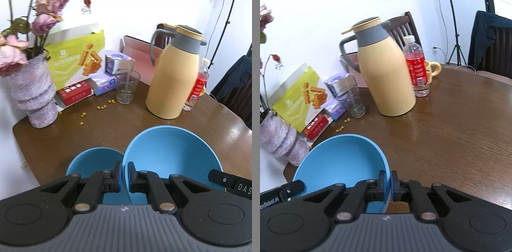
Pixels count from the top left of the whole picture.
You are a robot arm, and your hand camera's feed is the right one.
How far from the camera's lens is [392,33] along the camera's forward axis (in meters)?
0.805

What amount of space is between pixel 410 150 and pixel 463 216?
346mm

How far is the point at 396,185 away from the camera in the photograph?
0.098 meters

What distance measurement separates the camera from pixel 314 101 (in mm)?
519

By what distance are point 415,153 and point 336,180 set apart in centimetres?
24.3

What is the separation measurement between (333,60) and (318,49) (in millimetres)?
96

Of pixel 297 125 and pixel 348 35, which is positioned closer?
pixel 297 125

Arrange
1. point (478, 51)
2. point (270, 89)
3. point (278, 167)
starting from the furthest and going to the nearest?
point (478, 51) > point (278, 167) > point (270, 89)

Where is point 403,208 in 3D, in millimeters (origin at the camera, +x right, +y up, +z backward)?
(42, -193, -297)

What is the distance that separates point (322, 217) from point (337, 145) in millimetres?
152

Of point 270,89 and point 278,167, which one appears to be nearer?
point 270,89

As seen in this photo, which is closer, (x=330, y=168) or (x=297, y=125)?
(x=330, y=168)

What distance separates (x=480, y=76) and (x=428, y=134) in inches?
15.01

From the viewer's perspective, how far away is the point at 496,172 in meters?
0.270

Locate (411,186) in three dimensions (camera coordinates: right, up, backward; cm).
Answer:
(1.7, -4.0, -8.9)

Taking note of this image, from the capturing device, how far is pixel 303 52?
47.3cm

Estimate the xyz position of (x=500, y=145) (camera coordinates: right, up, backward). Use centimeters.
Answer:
(31.9, -4.4, -30.6)

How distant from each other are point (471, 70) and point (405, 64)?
88.2cm

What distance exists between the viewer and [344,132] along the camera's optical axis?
524mm

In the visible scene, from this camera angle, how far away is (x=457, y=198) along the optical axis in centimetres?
6.9

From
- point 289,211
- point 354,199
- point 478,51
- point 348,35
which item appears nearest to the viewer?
point 289,211

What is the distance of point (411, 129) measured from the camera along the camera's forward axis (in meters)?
0.435

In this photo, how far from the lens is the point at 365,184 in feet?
0.306
